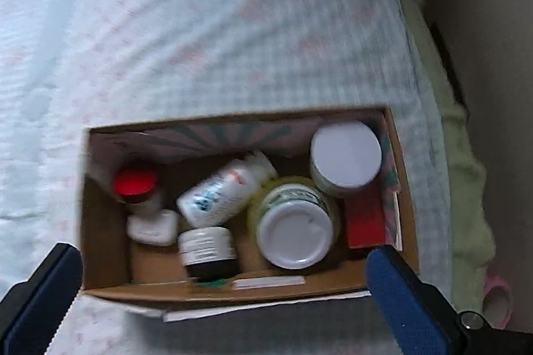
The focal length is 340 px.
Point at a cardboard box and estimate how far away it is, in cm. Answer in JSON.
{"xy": [122, 271], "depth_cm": 35.7}
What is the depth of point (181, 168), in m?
0.401
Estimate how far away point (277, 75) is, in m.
0.430
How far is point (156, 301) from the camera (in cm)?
27.8
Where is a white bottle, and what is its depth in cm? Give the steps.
Location: (220, 197)
Opposite edges: (186, 219), (270, 163)
Size in the image = sqrt((270 - 186)**2 + (219 - 163)**2) = 101 px
Real size ~ 10.6 cm
Depth = focal length * real size / size in the image = 340 * 10.6 / 101 = 35.7 cm
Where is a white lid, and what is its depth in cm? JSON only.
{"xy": [345, 150], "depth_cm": 30.2}
